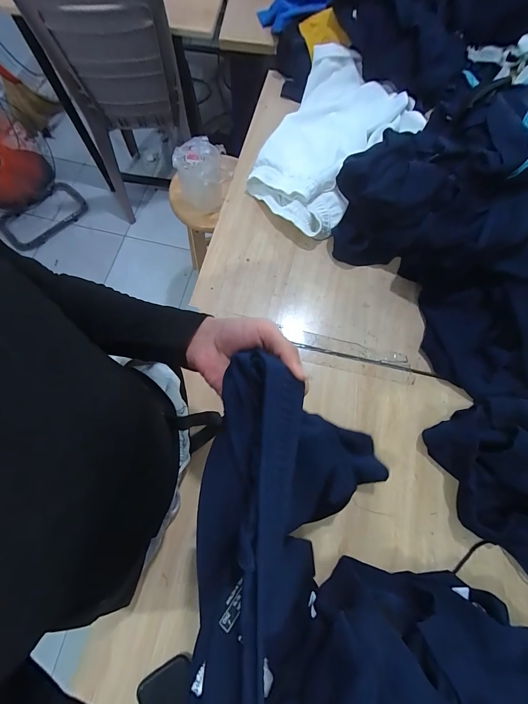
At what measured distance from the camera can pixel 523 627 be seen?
440 millimetres

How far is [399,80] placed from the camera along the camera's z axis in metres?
0.816

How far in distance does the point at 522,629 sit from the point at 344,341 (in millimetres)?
500

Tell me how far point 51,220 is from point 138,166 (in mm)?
733

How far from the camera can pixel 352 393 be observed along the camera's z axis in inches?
22.29

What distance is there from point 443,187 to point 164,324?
526 mm

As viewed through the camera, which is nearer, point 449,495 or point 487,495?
point 487,495

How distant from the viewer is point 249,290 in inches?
24.54

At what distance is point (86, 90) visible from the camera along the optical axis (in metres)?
1.152

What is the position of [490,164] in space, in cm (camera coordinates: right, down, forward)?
(36.0, -29.8, 47.3)

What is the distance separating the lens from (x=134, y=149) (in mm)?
1895

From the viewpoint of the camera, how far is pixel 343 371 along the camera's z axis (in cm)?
57.5

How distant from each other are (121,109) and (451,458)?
65.24 inches

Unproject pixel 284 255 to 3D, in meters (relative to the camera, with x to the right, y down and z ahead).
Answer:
(0.046, -0.212, 0.655)

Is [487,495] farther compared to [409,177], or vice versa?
[409,177]

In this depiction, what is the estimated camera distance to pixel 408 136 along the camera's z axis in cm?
65.4

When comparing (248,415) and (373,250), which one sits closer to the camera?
(248,415)

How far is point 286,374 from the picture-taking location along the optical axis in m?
0.277

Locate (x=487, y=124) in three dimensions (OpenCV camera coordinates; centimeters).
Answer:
(41.6, -42.2, 55.3)

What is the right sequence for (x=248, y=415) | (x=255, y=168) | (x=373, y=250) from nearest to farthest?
1. (x=248, y=415)
2. (x=373, y=250)
3. (x=255, y=168)

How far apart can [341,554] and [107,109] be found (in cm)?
170.6

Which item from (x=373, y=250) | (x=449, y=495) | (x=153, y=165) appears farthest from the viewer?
(x=153, y=165)

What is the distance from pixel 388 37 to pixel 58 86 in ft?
4.157
